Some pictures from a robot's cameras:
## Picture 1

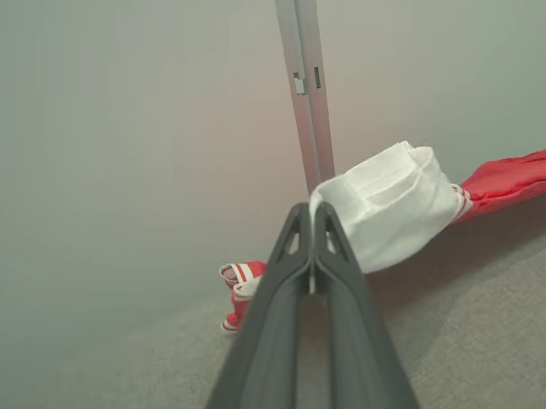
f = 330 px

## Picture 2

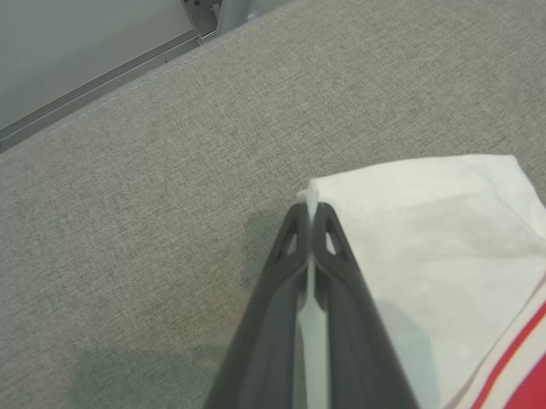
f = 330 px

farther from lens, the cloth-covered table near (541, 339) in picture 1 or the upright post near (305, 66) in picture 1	the upright post
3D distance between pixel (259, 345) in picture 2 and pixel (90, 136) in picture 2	15.9 cm
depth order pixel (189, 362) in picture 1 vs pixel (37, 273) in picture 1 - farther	pixel (37, 273) in picture 1
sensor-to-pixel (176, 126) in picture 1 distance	49.4 cm
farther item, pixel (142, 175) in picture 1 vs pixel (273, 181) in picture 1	pixel (273, 181) in picture 1
